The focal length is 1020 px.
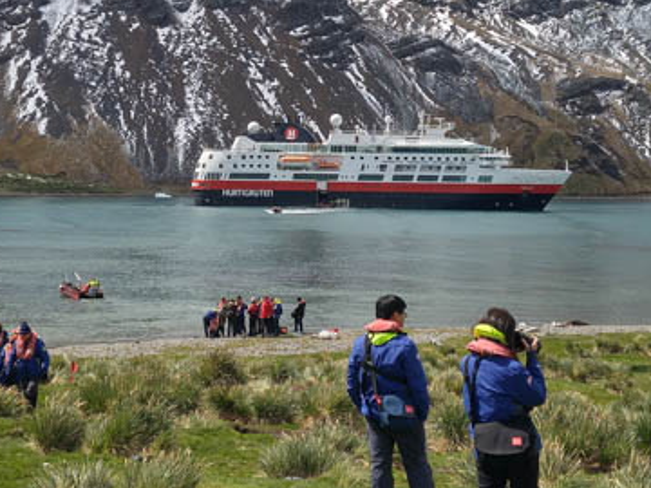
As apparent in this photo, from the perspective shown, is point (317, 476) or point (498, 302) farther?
point (498, 302)

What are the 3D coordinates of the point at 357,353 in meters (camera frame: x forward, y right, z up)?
(9.57, 0.27, -1.00)

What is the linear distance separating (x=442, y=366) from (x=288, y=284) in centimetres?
3416

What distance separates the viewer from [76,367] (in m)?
23.3

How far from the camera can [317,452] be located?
12.7 meters

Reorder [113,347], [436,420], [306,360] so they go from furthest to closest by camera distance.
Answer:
[113,347] → [306,360] → [436,420]

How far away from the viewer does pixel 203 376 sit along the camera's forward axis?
21.4m

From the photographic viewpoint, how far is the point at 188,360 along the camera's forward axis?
25.5 meters

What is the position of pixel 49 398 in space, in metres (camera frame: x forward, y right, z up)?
(15.88, -4.34, -2.42)

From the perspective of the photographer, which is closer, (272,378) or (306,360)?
(272,378)

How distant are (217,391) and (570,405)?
20.3 feet

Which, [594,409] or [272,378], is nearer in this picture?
[594,409]

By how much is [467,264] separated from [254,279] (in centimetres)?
1723

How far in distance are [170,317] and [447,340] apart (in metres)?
15.4

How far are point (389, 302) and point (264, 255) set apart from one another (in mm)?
67454

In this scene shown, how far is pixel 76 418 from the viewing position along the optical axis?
46.5 ft

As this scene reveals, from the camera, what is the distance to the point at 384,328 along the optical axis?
9.48 meters

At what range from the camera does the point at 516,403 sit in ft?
26.6

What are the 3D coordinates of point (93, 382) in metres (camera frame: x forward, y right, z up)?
(18.83, -4.33, -2.56)

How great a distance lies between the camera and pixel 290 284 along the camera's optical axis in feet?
194

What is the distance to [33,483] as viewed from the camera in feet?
31.9

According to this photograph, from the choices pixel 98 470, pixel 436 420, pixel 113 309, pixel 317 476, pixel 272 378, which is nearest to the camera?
pixel 98 470

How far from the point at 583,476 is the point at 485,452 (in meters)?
4.94
